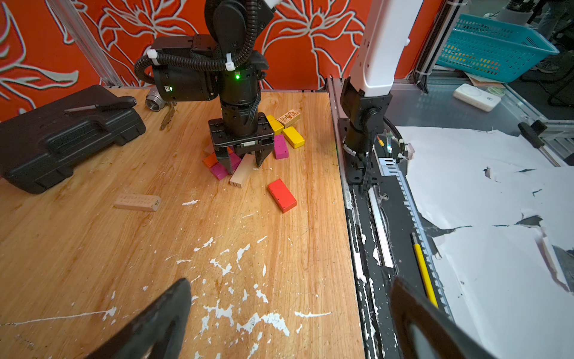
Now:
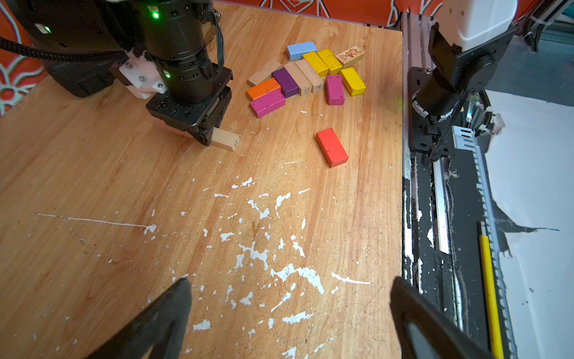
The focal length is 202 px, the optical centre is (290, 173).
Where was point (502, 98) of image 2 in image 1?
[412, 130]
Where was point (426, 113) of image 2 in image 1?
[354, 152]
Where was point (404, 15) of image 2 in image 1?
[328, 80]
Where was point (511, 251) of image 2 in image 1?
[440, 253]
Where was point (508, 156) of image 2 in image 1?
[424, 174]
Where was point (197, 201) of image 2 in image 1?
[159, 272]
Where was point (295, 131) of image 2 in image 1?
[249, 187]
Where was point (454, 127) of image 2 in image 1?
[379, 159]
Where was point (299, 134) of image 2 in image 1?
[253, 188]
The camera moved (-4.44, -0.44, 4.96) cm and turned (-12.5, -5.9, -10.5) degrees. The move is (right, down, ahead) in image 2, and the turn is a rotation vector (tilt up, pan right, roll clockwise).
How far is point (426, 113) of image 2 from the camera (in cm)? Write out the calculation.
Same point in image 1: (354, 152)
Lens distortion: small
Without the rotation = (354, 152) rotated by (12.5, 5.9, 10.5) degrees = (388, 119)
Shift in x = 388 - 426 = -38 px
Pixels from centre = 388 - 290 = 98 px
Depth = (focal length * move right - pixels from centre * move ahead) / shift = (202 * (-4.44) - 98 * 4.96) / (-38) = (-896.88 - 486.08) / (-38) = -1382.96 / (-38) = 36.4 cm
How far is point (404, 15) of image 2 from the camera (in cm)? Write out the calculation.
Same point in image 1: (328, 80)
Lens distortion: small, but non-square pixels can throw off triangulation
Depth by eye: about 53.4 cm
